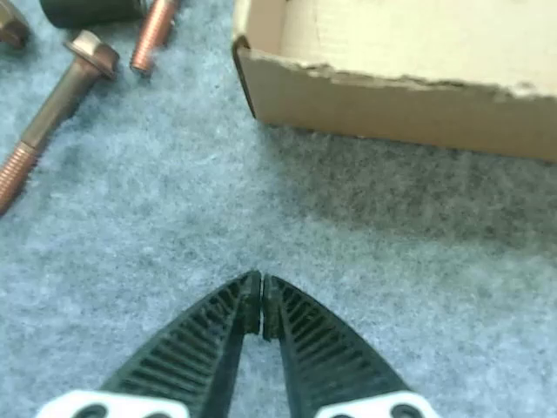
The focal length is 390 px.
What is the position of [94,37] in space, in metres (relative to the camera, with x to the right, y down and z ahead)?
(-0.068, -0.061, 0.138)

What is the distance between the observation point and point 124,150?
14.6 cm

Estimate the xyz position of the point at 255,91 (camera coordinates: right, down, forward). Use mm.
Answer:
(-10, -35, 115)

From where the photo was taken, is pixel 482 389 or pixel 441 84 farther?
pixel 482 389

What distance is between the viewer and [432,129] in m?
0.124

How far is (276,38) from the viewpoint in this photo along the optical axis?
0.450 ft

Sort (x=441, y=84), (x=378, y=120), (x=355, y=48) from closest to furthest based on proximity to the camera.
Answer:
1. (x=441, y=84)
2. (x=378, y=120)
3. (x=355, y=48)

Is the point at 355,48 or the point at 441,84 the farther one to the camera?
the point at 355,48

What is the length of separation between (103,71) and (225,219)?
0.069 meters

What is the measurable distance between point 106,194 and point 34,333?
5.4 centimetres

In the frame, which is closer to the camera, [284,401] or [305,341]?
[305,341]

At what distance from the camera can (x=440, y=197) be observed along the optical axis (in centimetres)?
14.1

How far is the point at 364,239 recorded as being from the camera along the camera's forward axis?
5.46 inches

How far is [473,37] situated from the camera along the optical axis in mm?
149

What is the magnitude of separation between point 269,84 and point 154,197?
6.3cm

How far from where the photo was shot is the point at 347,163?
14.3 cm

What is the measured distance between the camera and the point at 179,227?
0.141m

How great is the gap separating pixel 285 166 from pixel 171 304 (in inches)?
2.48

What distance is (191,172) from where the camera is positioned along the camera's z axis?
14.4cm

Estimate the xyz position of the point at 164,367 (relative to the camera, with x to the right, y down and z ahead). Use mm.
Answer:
(-26, 34, 84)

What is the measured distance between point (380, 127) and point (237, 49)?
0.055m

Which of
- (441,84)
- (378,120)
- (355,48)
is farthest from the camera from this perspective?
(355,48)

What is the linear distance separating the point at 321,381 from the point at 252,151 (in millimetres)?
86
